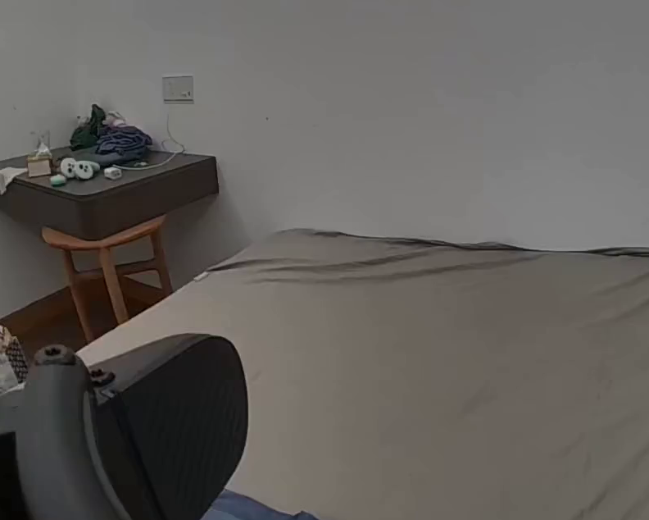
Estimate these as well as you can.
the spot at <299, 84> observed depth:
147 centimetres
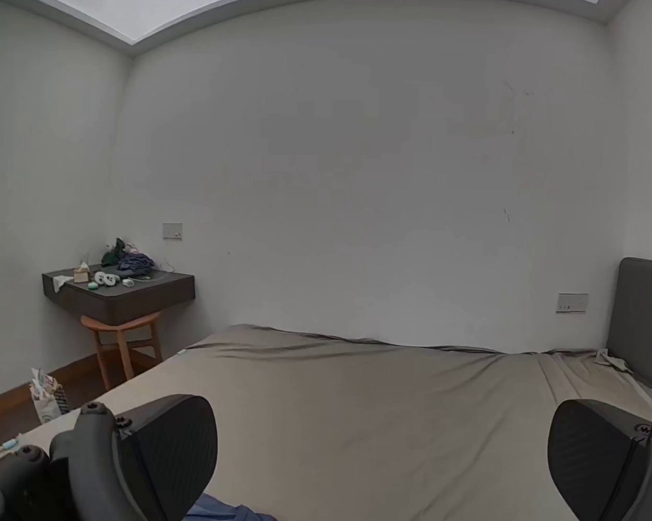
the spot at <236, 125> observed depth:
149 centimetres
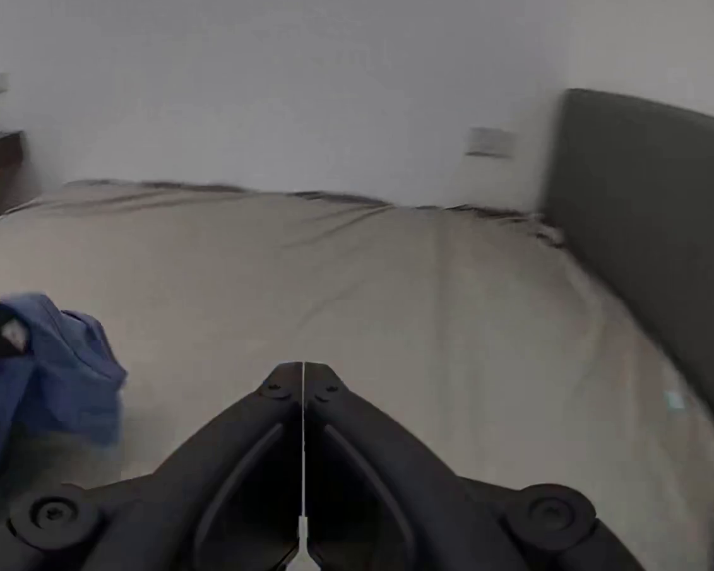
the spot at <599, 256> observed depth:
92 centimetres
